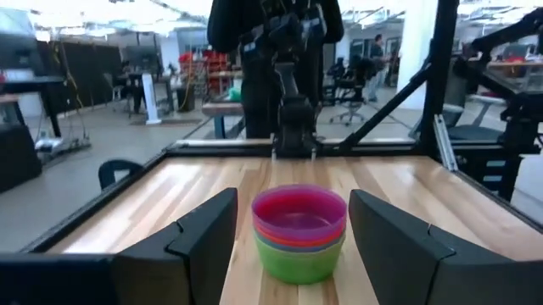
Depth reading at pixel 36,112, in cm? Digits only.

372.0

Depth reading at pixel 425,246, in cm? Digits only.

6.3

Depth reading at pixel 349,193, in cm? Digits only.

54.7

